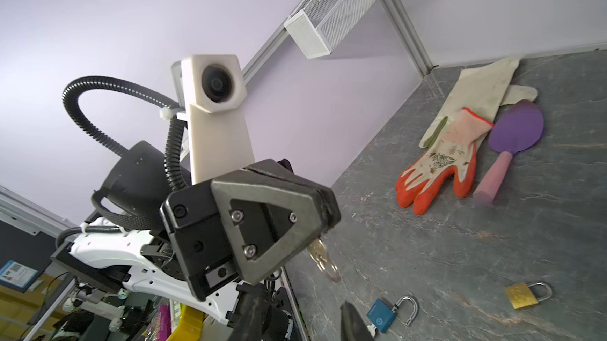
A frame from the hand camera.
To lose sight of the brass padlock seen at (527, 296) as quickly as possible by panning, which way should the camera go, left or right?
left

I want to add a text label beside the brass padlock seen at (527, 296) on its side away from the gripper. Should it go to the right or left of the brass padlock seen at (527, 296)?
right

